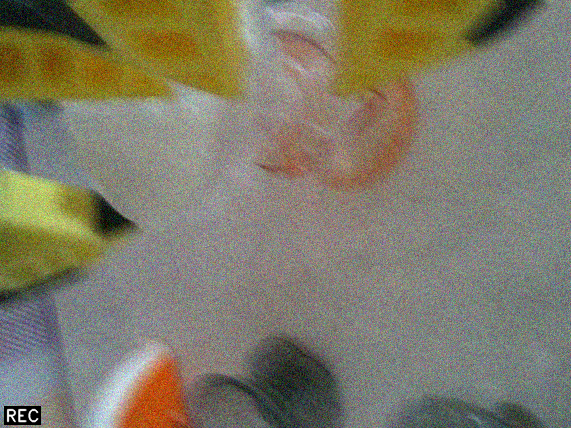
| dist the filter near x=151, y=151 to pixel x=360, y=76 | 10.3 cm. |
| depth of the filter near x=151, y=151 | 14.8 cm. |
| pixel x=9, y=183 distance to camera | 15.4 cm. |
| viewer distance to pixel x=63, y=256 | 15.4 cm. |
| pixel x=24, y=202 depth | 15.0 cm. |
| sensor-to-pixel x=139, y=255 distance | 43.8 cm. |
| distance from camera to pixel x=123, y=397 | 38.3 cm. |
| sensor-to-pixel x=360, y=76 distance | 7.6 cm. |
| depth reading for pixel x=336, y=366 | 29.9 cm. |
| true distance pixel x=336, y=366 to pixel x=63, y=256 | 23.1 cm. |
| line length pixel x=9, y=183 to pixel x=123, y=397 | 32.2 cm. |
